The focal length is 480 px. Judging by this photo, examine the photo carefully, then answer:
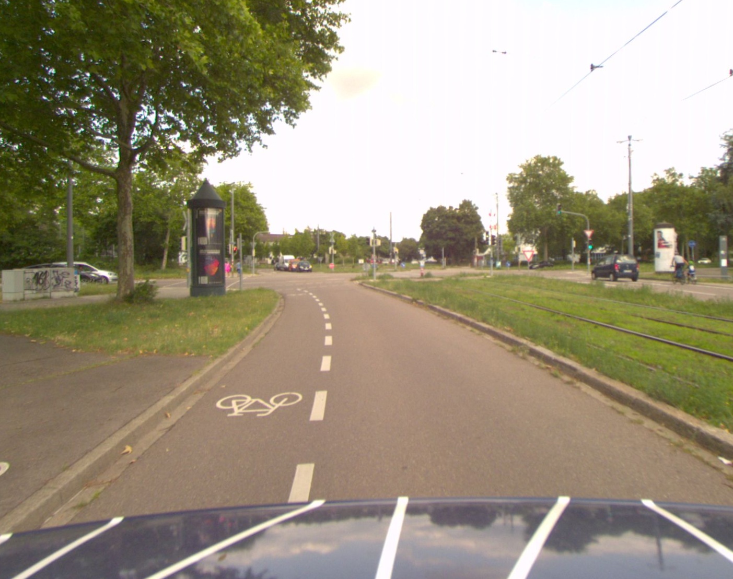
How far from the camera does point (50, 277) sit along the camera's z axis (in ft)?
77.3

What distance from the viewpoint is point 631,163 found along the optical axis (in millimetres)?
34396

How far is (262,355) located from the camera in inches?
337

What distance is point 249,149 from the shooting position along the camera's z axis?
19986 mm

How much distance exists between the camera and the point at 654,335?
968 centimetres

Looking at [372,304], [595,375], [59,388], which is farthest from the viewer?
[372,304]

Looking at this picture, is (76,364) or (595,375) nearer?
(595,375)

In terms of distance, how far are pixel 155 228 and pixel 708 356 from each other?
177 feet

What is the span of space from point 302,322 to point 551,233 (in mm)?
70376

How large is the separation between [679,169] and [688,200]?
16.7 feet

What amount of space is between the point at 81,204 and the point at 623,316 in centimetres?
4717

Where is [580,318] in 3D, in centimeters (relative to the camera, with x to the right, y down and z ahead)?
(581, 78, 1245)

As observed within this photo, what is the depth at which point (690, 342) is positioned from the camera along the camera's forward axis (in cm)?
875

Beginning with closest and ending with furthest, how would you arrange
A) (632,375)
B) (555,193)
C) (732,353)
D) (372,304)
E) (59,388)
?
(632,375) → (59,388) → (732,353) → (372,304) → (555,193)

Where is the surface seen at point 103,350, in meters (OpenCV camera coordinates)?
(-4.59, 1.05, 8.92)

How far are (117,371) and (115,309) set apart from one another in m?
8.29

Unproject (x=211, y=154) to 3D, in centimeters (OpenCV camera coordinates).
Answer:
(-618, -551, 1956)

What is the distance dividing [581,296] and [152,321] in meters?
14.9

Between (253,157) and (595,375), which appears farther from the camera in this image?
(253,157)

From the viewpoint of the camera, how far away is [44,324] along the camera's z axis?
12.4 metres

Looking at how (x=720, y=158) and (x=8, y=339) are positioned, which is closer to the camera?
(x=8, y=339)

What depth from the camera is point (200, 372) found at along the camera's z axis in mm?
7036

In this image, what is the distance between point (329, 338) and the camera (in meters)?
10.1
